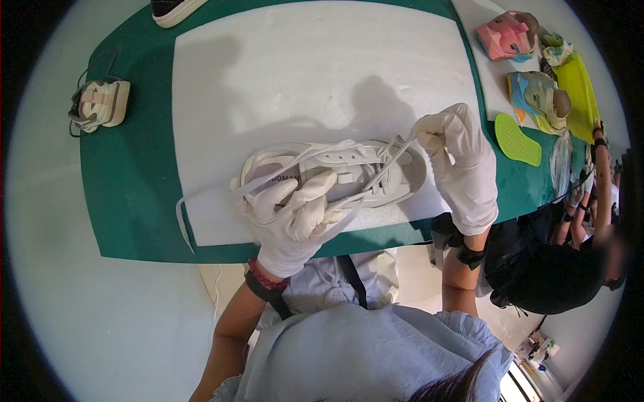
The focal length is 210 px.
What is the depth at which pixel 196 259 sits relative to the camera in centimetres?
30.4

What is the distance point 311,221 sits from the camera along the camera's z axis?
0.629 feet

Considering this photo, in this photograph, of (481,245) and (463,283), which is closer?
(481,245)

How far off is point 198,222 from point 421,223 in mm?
363

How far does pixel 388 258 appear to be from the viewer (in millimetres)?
466

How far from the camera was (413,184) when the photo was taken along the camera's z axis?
0.25 m

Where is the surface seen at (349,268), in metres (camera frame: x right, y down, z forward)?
(0.062, 0.149, 0.431)

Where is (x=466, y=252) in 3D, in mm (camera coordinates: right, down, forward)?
(189, 68, 213)

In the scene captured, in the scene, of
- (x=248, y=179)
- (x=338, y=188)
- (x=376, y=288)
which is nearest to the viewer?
(x=248, y=179)

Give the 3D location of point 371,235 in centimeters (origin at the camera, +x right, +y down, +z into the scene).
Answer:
(7.9, 5.6, 31.5)

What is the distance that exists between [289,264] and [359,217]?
12.0cm

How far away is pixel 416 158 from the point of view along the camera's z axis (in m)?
0.23

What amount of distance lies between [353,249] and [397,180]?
139 mm

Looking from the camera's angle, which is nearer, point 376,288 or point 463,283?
point 463,283

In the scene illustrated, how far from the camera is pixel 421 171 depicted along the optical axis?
0.24 meters

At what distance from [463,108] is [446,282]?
29.2 cm

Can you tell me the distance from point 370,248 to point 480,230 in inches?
7.25

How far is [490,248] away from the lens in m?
0.59

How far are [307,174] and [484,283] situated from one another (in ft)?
3.15

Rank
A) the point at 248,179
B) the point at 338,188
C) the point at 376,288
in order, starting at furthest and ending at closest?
the point at 376,288 → the point at 338,188 → the point at 248,179

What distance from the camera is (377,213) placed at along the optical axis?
0.967ft

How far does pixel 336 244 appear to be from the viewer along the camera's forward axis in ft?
1.04
